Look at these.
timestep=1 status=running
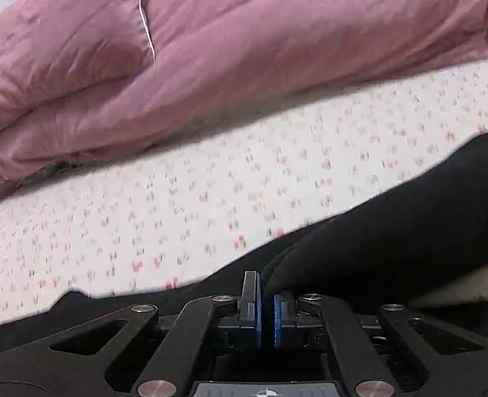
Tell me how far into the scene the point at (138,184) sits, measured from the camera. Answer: approx. 55.6 cm
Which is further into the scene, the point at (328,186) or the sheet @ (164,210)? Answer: the sheet @ (164,210)
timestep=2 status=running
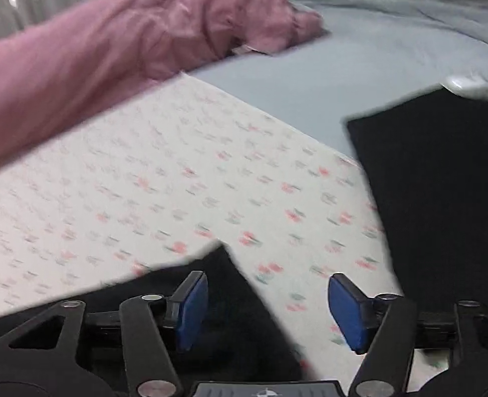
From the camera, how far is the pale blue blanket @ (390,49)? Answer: approx. 60.8 cm
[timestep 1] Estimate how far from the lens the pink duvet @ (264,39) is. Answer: approx. 56.2 cm
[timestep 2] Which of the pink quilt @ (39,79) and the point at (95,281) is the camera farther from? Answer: the pink quilt @ (39,79)
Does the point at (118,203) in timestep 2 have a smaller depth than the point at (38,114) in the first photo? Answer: yep
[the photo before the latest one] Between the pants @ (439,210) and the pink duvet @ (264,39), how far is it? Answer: approx. 50.2 cm
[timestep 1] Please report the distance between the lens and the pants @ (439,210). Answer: approx. 13.6 cm
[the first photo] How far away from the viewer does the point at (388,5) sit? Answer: approx. 52.9 cm
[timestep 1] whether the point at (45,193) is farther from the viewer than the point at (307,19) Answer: yep
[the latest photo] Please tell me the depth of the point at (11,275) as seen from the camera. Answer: approx. 33.7 cm
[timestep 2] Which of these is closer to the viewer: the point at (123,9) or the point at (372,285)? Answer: the point at (372,285)
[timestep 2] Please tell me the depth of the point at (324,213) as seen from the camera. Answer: approx. 30.3 cm
